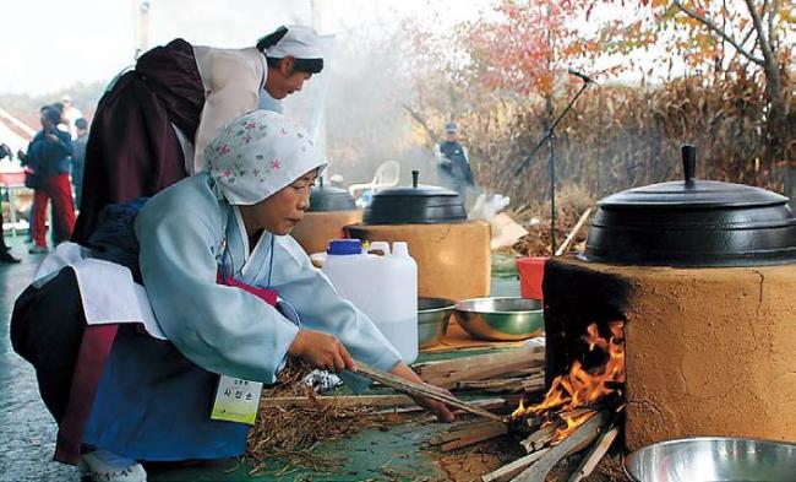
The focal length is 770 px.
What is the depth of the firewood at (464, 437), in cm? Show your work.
Edges: (431, 444), (503, 424)
Physical size: about 28.1 cm
Size in the image = sqrt((503 - 431)^2 + (444 - 424)^2) = 75 px
Distance = focal length * physical size / size in the image = 770 * 28.1 / 75 = 288.5 cm
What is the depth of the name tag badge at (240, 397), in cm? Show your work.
Edges: (214, 396), (259, 405)
Physical size: about 15.3 cm
Size in the image = sqrt((259 - 214)^2 + (405 - 396)^2) = 46 px
Distance = focal length * physical size / size in the image = 770 * 15.3 / 46 = 256.1 cm
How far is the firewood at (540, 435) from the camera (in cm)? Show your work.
Edges: (523, 449), (560, 424)
Physical size: about 15.0 cm
Size in the image = sqrt((560 - 523)^2 + (449 - 424)^2) = 45 px
Distance = focal length * physical size / size in the image = 770 * 15.0 / 45 = 256.7 cm
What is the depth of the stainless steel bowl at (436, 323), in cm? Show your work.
Edges: (427, 297), (427, 348)
Physical size: about 29.9 cm
Size in the image = 348 - 297 = 51 px
Distance = focal length * physical size / size in the image = 770 * 29.9 / 51 = 451.4 cm
